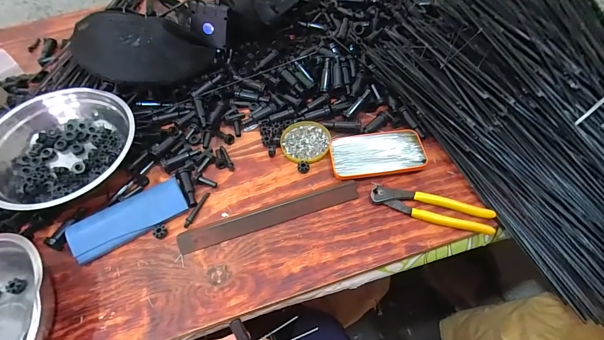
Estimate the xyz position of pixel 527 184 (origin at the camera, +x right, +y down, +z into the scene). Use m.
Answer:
(0.321, 0.021, 0.463)

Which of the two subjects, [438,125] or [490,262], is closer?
[438,125]

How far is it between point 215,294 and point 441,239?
1.014ft

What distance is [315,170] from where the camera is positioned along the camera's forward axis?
1.708ft

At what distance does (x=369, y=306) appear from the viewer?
1020 millimetres

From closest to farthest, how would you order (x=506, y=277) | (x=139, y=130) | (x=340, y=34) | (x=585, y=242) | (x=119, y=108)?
(x=585, y=242) < (x=119, y=108) < (x=139, y=130) < (x=340, y=34) < (x=506, y=277)

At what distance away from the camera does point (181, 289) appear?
1.386ft

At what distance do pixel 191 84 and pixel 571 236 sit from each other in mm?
656

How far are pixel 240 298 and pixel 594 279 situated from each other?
43.5 centimetres

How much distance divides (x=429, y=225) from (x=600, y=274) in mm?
200

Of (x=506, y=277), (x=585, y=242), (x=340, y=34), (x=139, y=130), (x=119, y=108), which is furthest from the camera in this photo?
(x=506, y=277)

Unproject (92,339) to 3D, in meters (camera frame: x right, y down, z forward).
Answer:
(-0.258, 0.209, 0.393)

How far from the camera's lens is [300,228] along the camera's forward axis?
18.13 inches

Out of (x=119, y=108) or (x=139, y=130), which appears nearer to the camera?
(x=119, y=108)

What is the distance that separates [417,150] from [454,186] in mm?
77

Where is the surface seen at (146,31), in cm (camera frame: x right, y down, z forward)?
(-27.8, -24.6, 56.8)

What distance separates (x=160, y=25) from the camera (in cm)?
56.4

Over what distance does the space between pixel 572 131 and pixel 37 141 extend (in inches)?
32.94

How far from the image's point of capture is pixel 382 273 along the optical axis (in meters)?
0.45

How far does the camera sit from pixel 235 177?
52.4cm

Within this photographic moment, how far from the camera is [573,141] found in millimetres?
466

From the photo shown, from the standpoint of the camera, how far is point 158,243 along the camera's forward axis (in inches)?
18.21
